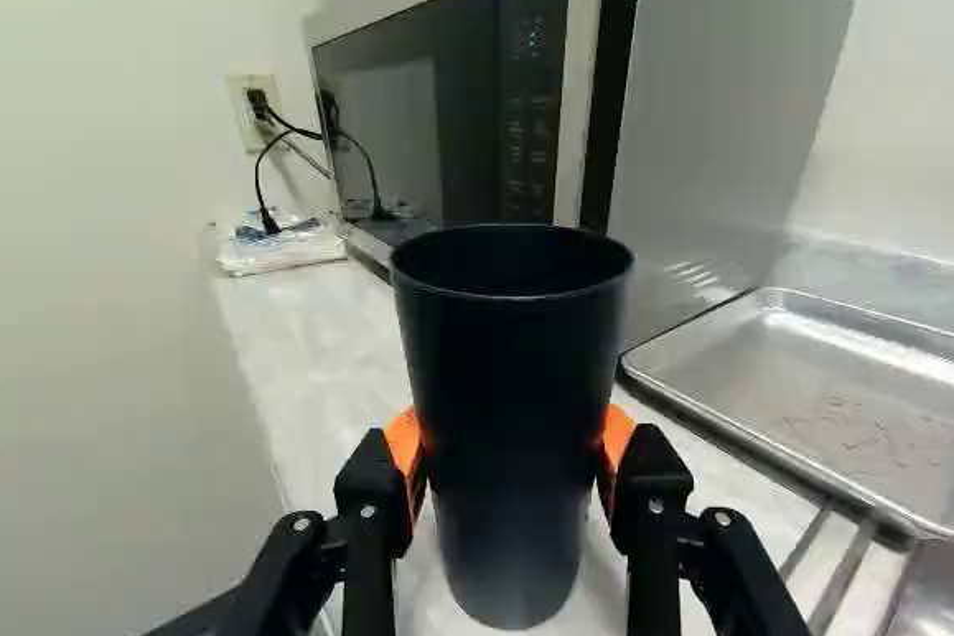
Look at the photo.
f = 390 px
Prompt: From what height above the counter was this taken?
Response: 209 mm.

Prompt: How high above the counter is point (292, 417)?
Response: 0 mm.

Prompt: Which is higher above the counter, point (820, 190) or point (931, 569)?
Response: Point (820, 190).

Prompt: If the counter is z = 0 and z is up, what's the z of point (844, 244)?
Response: 81 mm.

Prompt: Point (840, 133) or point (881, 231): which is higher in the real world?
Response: Point (840, 133).

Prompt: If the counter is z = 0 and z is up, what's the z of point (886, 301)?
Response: 30 mm.

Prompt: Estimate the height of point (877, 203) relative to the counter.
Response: 129 mm.

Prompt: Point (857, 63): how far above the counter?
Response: 270 mm.

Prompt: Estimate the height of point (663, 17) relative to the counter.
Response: 260 mm.

